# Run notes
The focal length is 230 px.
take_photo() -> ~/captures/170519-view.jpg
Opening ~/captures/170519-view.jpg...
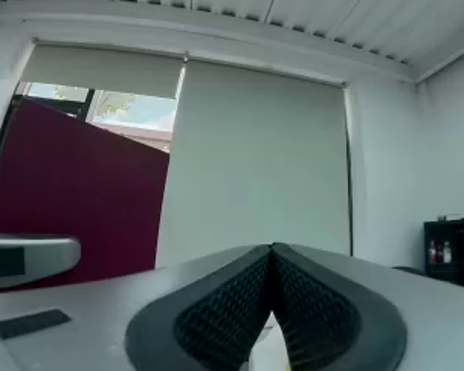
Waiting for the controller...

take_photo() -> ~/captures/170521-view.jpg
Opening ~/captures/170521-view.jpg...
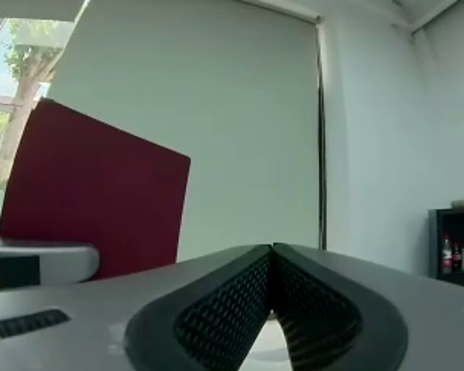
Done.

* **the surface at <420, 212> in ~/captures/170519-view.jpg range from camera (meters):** 1.97
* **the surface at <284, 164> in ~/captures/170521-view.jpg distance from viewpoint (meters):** 1.39
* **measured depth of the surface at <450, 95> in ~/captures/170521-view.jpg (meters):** 1.25
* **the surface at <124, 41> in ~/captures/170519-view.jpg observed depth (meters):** 1.88
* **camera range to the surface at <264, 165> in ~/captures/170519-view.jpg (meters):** 2.07
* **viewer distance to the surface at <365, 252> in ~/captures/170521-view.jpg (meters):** 1.24
